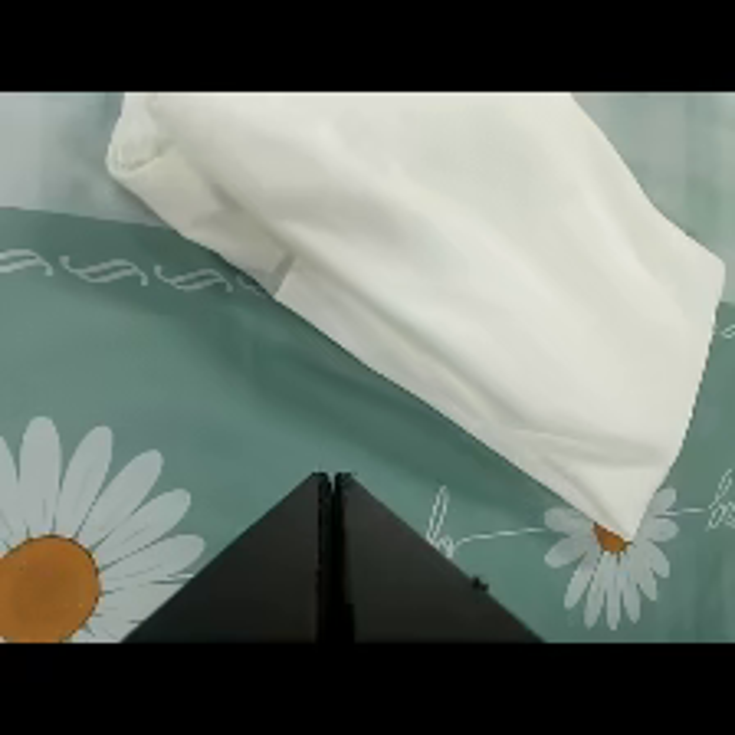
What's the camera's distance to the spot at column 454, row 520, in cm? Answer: 37.9 centimeters
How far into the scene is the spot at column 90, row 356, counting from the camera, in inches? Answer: 11.2 inches
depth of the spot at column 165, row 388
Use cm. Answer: 30.0 centimeters
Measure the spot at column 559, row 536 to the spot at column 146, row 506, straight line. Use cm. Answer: 23.2 centimeters
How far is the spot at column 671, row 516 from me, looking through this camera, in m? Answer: 0.481 meters
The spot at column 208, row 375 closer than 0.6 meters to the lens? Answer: Yes
